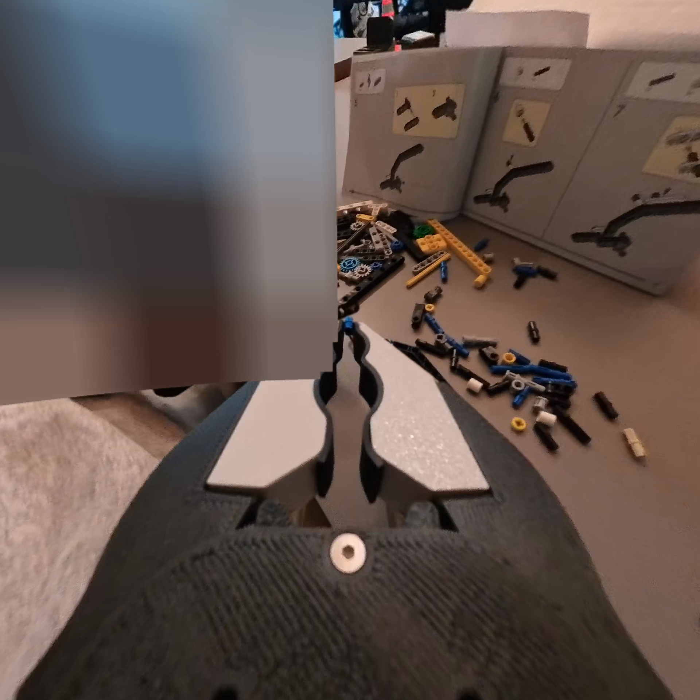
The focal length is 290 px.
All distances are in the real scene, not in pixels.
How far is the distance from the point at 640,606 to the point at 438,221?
0.316 meters

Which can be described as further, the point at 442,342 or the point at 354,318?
the point at 354,318

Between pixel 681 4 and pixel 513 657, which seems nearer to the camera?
pixel 513 657

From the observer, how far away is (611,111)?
0.198m

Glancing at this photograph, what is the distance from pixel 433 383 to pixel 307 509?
132 mm

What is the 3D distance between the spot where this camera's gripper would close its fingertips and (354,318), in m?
0.108

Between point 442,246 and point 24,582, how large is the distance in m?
0.338

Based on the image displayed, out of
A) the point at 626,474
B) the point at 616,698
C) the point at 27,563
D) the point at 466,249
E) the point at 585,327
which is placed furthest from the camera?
the point at 466,249

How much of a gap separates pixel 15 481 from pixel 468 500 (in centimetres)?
20.4

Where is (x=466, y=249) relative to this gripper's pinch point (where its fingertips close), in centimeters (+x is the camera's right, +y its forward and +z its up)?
(10.9, 12.2, 8.0)

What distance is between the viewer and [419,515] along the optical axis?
2.29 inches

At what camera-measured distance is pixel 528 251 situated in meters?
0.270

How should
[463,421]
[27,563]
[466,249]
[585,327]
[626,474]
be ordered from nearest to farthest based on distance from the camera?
1. [463,421]
2. [27,563]
3. [626,474]
4. [585,327]
5. [466,249]

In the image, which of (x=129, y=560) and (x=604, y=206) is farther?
(x=604, y=206)

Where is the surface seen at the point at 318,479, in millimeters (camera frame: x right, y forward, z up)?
(-8, 71, -32)

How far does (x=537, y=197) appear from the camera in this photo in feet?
0.830

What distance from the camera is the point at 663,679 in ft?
0.387

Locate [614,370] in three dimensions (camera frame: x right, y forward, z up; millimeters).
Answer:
(173, 192, -13)

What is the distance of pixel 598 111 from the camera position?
0.202 meters

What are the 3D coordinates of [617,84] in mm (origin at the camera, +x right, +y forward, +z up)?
(174, 191, 173)

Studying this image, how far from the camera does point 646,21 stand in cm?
17.7

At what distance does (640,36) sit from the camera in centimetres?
17.8

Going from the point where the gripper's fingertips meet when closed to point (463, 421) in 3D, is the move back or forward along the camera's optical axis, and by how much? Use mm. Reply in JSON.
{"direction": "back", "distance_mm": 73}

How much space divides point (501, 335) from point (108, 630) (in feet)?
0.787

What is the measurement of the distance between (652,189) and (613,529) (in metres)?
0.215

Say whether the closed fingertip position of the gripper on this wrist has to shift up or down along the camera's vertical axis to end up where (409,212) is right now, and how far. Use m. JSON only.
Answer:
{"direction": "up", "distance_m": 0.138}

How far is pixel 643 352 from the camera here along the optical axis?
196 millimetres
